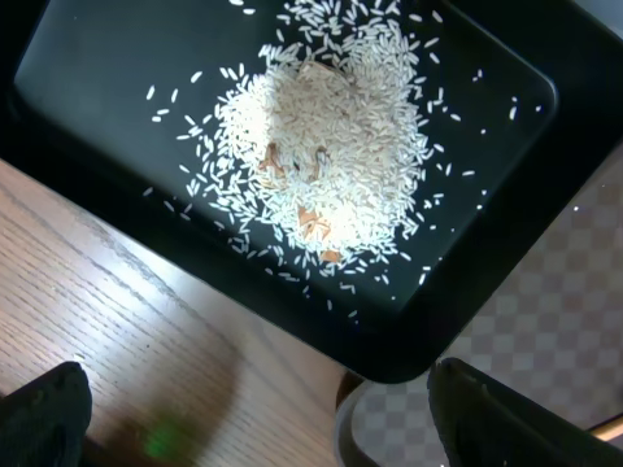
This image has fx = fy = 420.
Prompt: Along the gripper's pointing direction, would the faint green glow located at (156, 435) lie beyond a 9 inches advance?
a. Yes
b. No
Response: b. No

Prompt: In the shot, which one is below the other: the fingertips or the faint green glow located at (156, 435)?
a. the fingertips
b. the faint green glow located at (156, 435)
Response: b. the faint green glow located at (156, 435)

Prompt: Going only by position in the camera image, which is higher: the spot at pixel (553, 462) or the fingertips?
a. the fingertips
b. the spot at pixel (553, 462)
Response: a. the fingertips

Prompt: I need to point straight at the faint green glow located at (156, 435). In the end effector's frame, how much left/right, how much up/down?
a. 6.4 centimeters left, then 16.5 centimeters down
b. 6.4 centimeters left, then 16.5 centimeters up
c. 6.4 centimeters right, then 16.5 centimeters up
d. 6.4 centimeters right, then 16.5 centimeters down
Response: a. 6.4 centimeters left, then 16.5 centimeters down

